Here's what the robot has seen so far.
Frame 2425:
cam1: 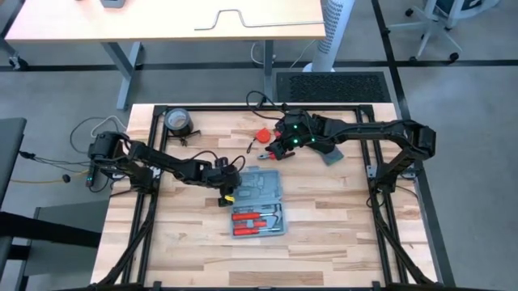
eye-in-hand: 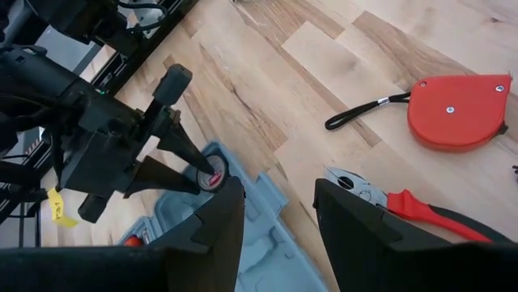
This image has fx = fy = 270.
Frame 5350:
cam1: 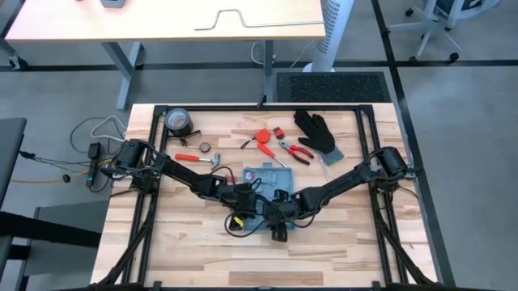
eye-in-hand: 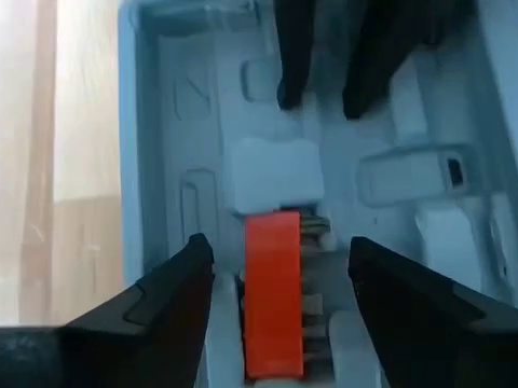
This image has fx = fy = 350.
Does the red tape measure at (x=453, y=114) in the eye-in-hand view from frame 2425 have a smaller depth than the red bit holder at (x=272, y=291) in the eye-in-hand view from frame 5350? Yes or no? No.
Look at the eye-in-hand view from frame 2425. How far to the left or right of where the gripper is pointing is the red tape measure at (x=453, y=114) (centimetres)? right by 13
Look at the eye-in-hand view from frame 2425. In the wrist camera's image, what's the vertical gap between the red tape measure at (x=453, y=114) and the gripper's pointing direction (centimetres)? up by 1
